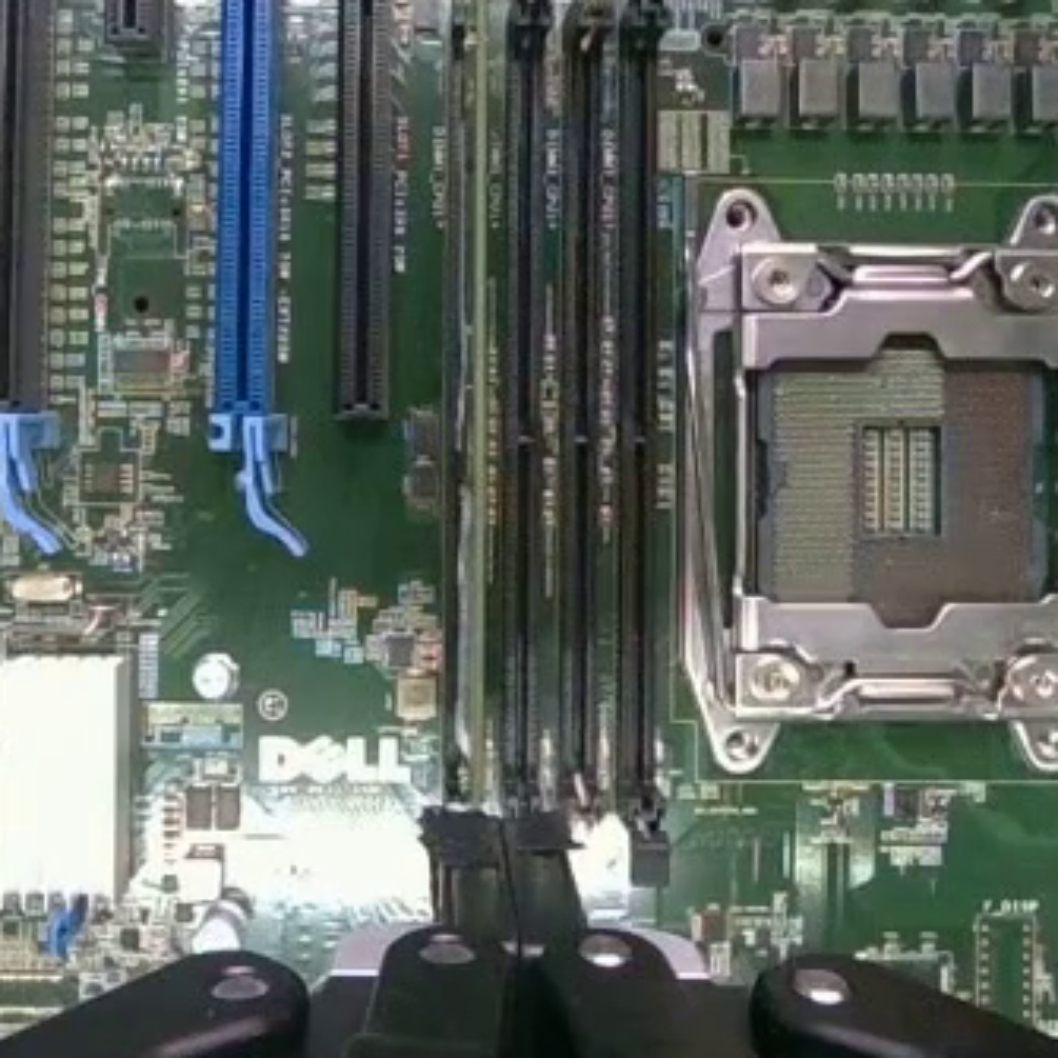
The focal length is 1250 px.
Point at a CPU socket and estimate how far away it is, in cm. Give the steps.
Location: (907, 541)
Edges: (911, 247), (911, 718)
Apparent size = 718 − 247 = 471 px
Real size ≈ 8.3 cm
Distance = focal length × real size / apparent size = 1250 × 8.3 / 471 = 22.0 cm
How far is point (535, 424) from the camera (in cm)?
22.1
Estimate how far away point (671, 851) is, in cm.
22.1
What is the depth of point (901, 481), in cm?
22.1
